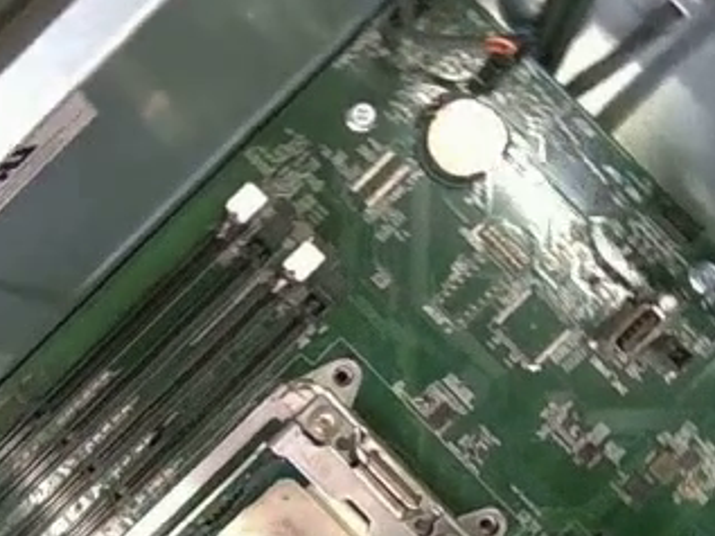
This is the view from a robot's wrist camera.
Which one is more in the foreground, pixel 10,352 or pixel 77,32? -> pixel 77,32
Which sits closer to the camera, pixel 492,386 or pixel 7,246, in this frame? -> pixel 7,246
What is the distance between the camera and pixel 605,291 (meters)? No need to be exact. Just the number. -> 0.25
